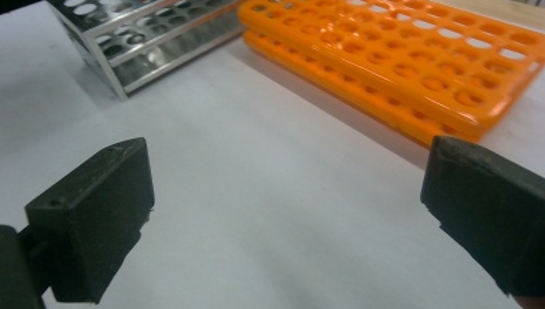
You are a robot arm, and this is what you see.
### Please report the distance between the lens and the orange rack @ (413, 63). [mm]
218mm

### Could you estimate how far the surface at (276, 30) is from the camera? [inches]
10.5in

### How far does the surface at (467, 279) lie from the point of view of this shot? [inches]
6.8in

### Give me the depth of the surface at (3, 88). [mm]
312mm

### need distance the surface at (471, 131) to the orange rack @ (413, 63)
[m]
0.063m

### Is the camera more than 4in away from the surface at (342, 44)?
Yes

